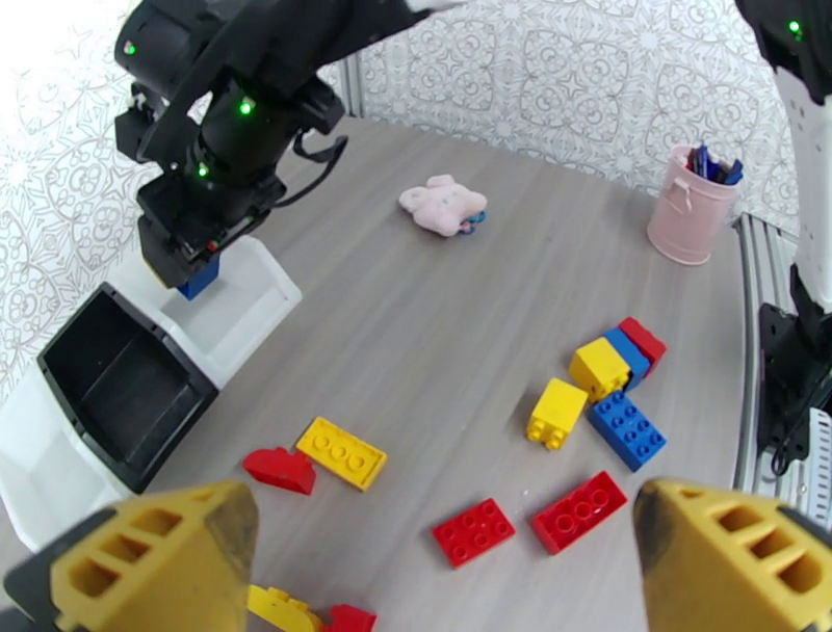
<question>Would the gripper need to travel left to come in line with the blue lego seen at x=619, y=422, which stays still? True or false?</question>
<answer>False</answer>
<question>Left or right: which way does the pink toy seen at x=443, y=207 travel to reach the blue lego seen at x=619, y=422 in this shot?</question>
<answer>Right</answer>
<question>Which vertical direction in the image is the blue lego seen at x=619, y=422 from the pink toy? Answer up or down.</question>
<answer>Down</answer>
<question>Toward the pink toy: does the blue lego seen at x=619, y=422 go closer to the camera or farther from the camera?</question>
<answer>Farther</answer>
